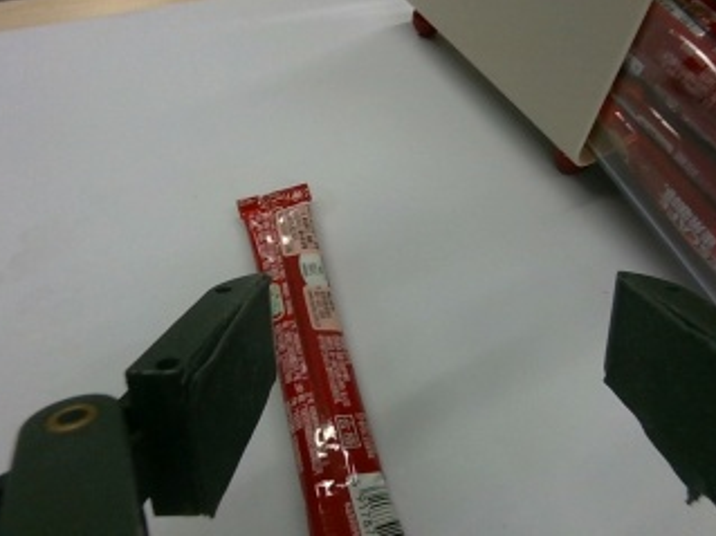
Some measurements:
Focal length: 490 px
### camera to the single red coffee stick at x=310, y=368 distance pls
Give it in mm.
The camera is 141 millimetres from the single red coffee stick at x=310, y=368.

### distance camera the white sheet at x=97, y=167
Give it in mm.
The white sheet at x=97, y=167 sits about 208 millimetres away.

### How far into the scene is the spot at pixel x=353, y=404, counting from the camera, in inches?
It's about 5.4 inches away.

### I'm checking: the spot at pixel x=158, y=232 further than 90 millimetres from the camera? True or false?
True.

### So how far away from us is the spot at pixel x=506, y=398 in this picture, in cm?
Looks like 14.6 centimetres.

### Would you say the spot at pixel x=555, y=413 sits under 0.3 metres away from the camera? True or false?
True.

